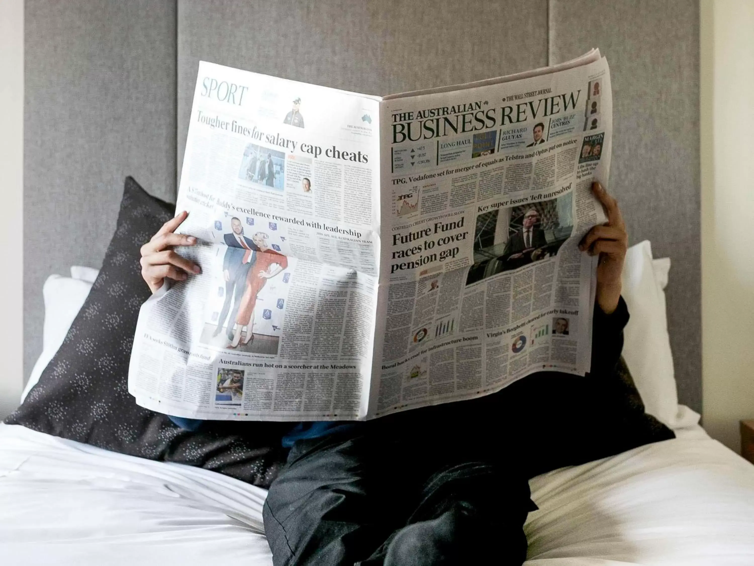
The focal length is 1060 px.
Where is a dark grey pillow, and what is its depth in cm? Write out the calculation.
Pixel: (102, 372)
Opposite edges: (91, 290), (182, 462)
Apparent span = √((182 − 91)² + (462 − 290)²) = 195 px
Actual span ≈ 38.2 cm
Depth = focal length × actual span / apparent span = 1060 × 38.2 / 195 = 207.7 cm
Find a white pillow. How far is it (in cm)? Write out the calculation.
Pixel: (651, 336)
Opposite edges: (636, 244), (668, 426)
Apparent span = √((668 − 636)² + (426 − 244)²) = 185 px
Actual span ≈ 40.4 cm
Depth = focal length × actual span / apparent span = 1060 × 40.4 / 185 = 231.5 cm
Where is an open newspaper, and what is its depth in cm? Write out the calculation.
Pixel: (377, 246)
Opposite edges: (136, 333), (607, 167)
Apparent span = √((607 − 136)² + (333 − 167)²) = 499 px
Actual span ≈ 82.0 cm
Depth = focal length × actual span / apparent span = 1060 × 82.0 / 499 = 174.2 cm
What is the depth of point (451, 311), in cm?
177.9
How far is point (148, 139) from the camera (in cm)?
247.9
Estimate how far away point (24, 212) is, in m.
2.508
